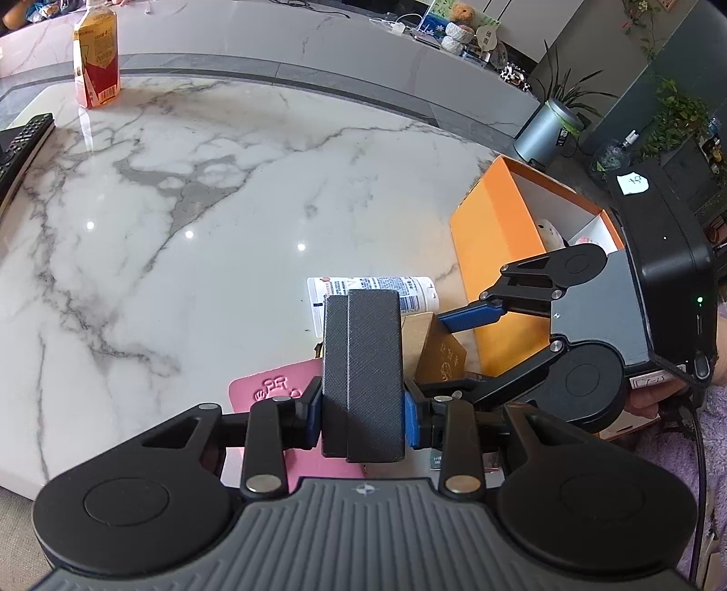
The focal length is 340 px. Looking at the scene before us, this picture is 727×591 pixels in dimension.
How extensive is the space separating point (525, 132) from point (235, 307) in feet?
6.36

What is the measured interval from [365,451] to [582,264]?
16.6 cm

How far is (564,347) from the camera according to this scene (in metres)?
0.15

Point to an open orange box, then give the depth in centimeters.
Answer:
[495,227], 31.9 centimeters

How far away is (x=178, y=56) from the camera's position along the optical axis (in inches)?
43.81

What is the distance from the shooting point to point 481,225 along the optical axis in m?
0.34

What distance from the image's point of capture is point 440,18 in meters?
1.27

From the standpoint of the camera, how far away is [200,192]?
0.30 meters

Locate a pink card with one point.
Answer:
[268, 393]

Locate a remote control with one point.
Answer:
(23,146)

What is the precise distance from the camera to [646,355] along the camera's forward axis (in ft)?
0.36

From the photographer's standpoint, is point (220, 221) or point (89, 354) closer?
point (89, 354)

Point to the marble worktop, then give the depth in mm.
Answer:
(205, 205), 300 mm

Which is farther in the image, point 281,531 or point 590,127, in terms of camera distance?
point 590,127

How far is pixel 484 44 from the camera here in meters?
1.35

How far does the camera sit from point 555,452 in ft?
0.21

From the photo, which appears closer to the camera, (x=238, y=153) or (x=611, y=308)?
(x=611, y=308)

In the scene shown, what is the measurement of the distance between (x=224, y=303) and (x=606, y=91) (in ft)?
8.67

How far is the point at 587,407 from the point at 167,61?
1.82m

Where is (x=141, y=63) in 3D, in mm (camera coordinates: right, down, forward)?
(-1042, -1122, 1018)

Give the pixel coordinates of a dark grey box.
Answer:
(364,373)

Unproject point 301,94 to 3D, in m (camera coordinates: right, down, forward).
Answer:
(-0.099, -0.333, 0.460)
